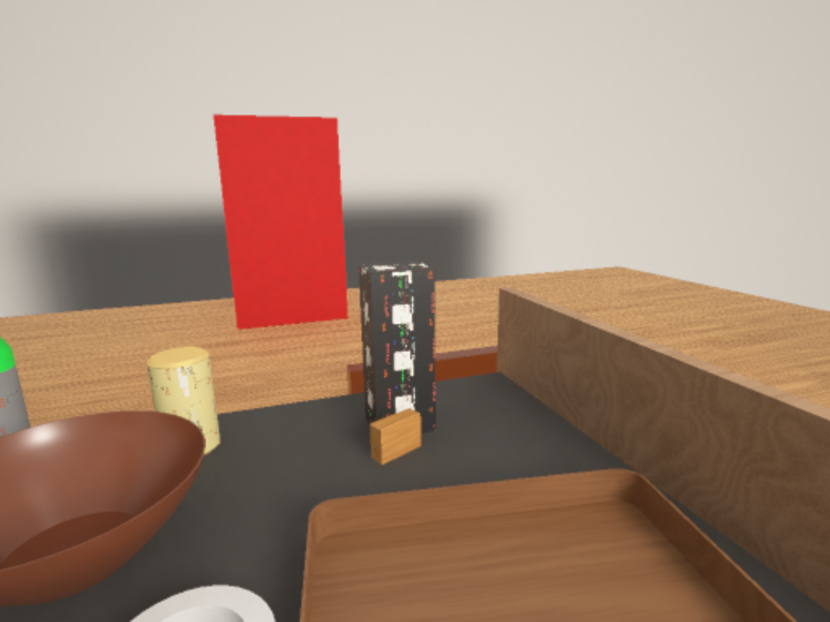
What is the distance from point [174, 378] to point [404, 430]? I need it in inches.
10.5 inches
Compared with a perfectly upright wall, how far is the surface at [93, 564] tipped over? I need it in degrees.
36°
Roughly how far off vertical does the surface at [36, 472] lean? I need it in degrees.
39°
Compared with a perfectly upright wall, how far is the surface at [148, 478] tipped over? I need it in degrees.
43°
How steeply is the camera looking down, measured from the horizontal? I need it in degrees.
15°
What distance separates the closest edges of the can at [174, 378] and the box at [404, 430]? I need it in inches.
7.6 inches
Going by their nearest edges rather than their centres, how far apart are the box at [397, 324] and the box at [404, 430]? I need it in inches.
0.5 inches
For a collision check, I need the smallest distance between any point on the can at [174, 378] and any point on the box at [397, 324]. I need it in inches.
7.4 inches
